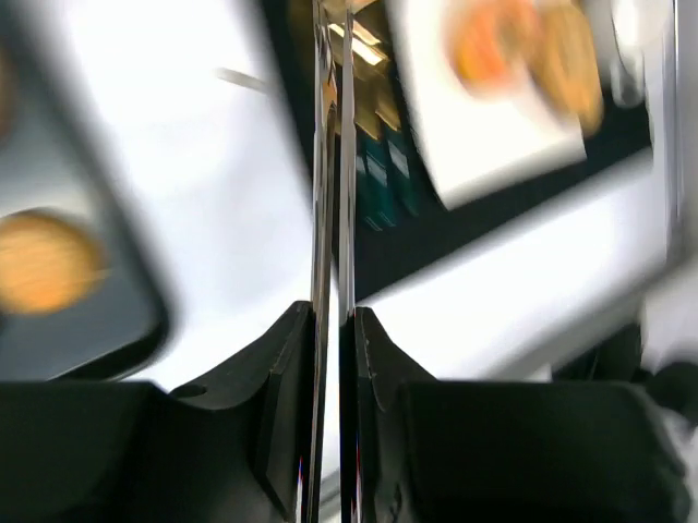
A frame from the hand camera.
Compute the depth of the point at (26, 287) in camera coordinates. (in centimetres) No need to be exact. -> 26 centimetres
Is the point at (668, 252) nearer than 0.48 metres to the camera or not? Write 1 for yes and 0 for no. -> 0
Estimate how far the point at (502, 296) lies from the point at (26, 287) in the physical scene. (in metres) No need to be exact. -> 0.46 metres
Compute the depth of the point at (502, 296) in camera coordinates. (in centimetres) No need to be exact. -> 51 centimetres
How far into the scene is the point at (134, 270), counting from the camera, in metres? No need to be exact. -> 0.32 metres
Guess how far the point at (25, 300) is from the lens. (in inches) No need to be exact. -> 10 inches
